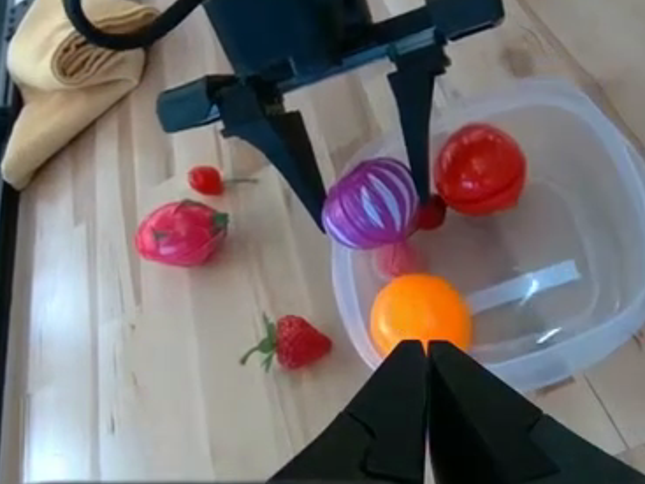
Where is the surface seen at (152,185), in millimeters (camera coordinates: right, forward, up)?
(-144, 508, 47)

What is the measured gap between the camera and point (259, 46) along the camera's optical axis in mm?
253

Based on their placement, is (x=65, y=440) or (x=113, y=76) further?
(x=113, y=76)

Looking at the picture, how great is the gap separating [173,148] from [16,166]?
0.18 meters

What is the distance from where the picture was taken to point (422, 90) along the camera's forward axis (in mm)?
271

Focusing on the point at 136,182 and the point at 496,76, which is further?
the point at 136,182

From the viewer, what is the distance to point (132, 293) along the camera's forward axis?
1.491 ft

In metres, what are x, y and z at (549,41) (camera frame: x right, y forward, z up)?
(0.156, 0.383, 0.138)

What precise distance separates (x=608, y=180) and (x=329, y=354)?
7.64 inches

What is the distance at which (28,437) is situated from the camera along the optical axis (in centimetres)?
43.3

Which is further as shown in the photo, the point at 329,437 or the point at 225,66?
the point at 225,66

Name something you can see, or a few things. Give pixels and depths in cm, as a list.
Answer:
- red tomato (480, 164): 29.5 cm

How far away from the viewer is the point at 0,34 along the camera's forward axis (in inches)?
122.59

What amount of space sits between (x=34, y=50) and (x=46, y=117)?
0.227 feet

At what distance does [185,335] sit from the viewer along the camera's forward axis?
1.342ft

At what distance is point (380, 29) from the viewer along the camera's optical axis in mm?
272

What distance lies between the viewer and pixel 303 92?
47.6 cm

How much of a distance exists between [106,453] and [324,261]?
19.5 cm
